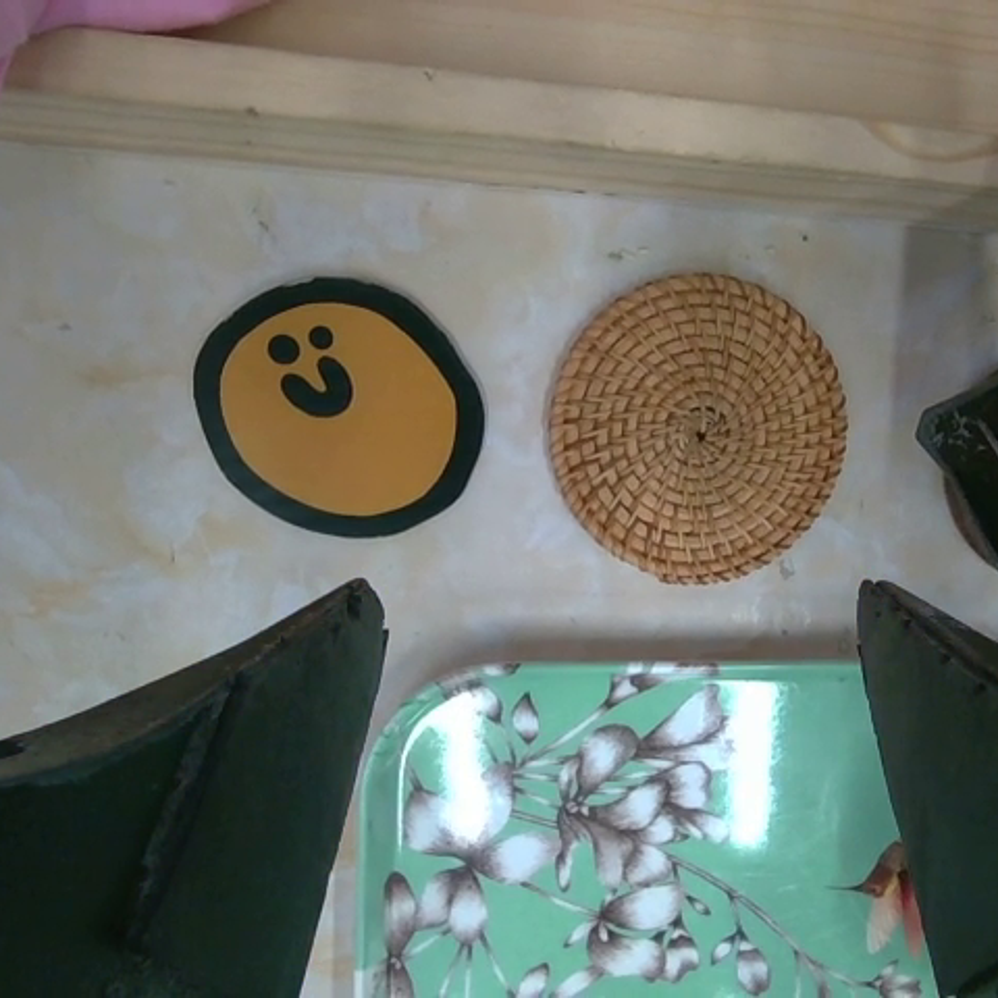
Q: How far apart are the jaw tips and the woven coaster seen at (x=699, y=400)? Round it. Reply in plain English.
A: 15 cm, roughly.
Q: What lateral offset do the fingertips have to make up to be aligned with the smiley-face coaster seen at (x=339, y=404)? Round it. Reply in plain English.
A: 9 cm to the left, roughly.
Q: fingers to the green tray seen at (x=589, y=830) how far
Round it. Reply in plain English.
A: roughly 18 cm
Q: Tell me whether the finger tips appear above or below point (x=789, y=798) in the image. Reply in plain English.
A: In the image, the finger tips are above point (x=789, y=798).
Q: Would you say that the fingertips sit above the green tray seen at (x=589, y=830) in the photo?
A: Yes.
